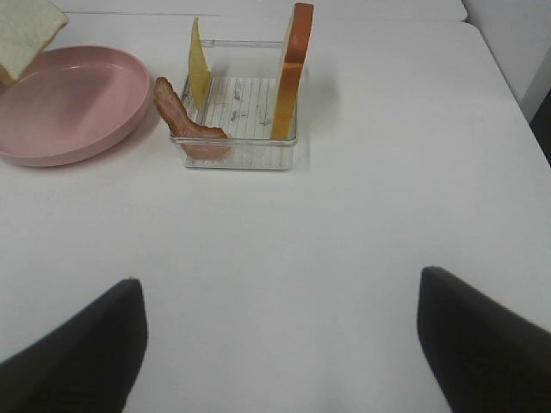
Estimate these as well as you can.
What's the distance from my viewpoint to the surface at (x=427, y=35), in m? 0.649 m
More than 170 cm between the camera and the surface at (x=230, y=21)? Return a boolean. false
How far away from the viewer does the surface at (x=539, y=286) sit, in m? 0.384 m
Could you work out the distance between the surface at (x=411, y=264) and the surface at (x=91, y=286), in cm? 29.0 cm
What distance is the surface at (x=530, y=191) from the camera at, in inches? 17.9 in
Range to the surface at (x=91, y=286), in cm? 38.6 cm
